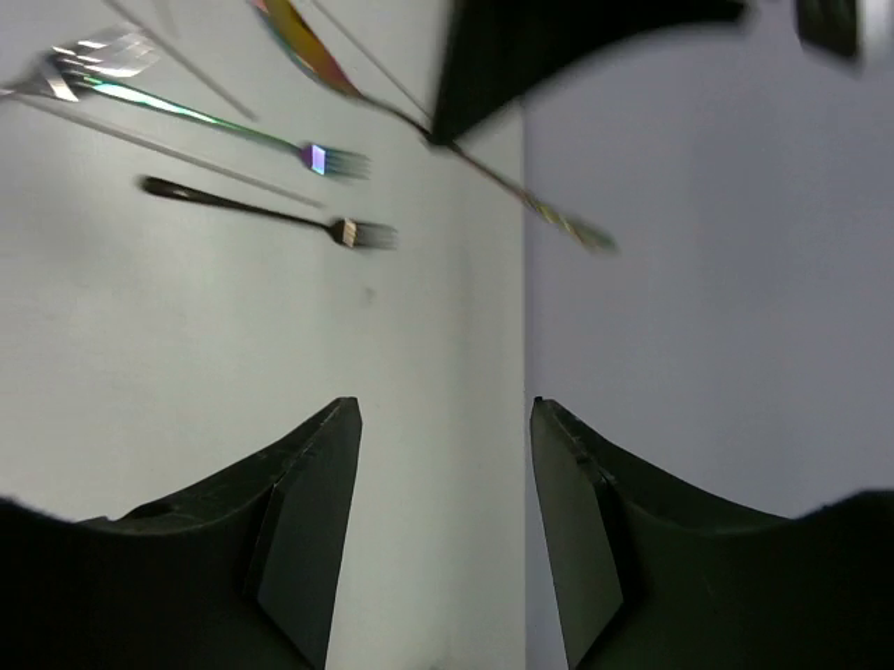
[INFO] the fork at pixel (352, 233) sideways distance from gripper: 3.2 inches left.
[INFO] TCP approach offset of the fork at pixel (352, 233): 12.0 inches.
